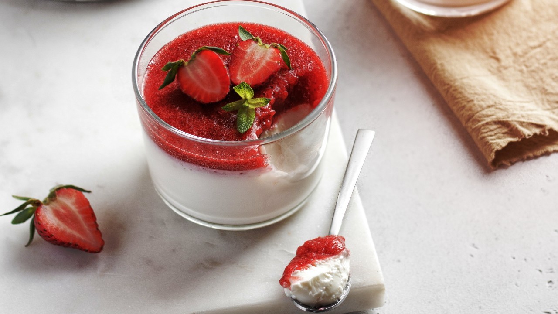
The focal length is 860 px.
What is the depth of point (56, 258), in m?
0.435
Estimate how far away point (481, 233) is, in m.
0.472
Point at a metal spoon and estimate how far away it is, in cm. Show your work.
Pixel: (344, 203)
Edge pixels: (319, 312), (362, 129)
Size in the image = sqrt((362 - 319)**2 + (312 - 129)**2) = 188 px
Real size ~ 10.0 cm
Distance from the camera = focal length * real size / size in the image = 860 * 10.0 / 188 = 45.7 cm
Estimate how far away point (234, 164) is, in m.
0.399
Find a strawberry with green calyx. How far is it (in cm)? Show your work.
Pixel: (201, 75)
Edge pixels: (161, 69), (229, 76)
Size in the image = sqrt((229 - 161)**2 + (76 - 69)**2) = 68 px
Real size ~ 3.2 cm
Distance from the camera = focal length * real size / size in the image = 860 * 3.2 / 68 = 40.5 cm
